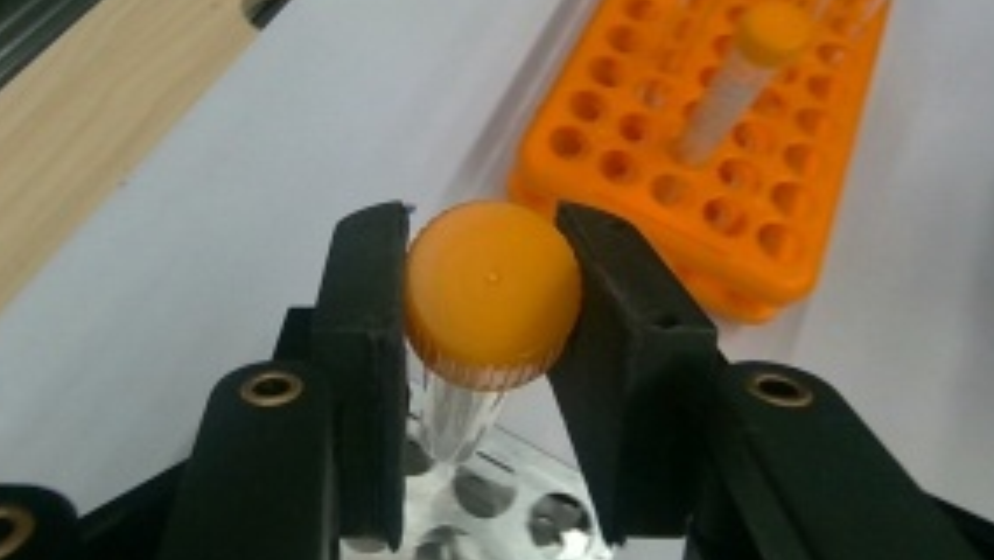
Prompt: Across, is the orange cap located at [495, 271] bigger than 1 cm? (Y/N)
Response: Y

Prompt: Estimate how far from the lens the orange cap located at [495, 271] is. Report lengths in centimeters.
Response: 8.6 cm

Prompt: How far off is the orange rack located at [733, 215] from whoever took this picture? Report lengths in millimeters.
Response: 301 mm

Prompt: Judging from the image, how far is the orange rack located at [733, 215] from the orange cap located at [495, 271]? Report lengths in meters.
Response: 0.246 m

